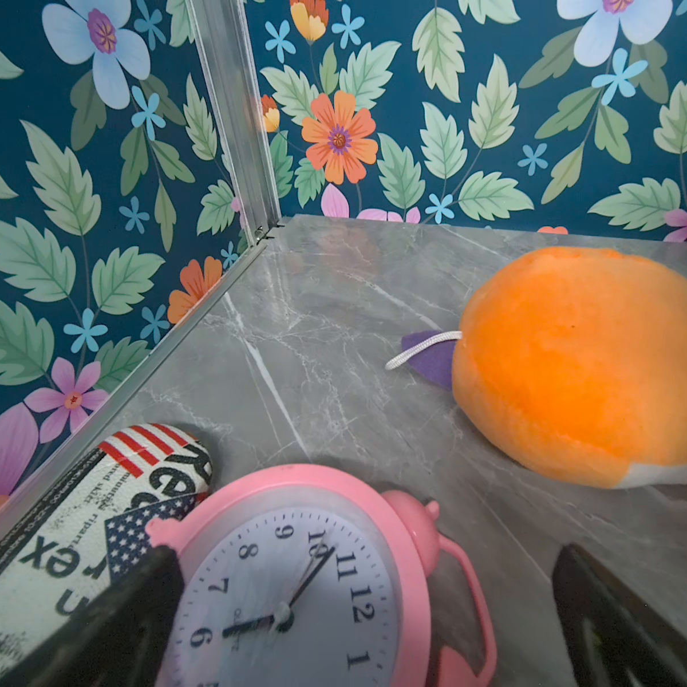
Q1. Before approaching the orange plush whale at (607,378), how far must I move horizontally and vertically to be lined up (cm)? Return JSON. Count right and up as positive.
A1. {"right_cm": 8.9, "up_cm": 1.2}

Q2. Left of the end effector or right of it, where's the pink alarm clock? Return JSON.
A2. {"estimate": "left"}

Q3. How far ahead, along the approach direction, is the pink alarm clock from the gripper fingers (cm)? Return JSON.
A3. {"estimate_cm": 4.0}

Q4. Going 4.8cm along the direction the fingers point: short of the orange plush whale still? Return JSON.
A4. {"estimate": true}

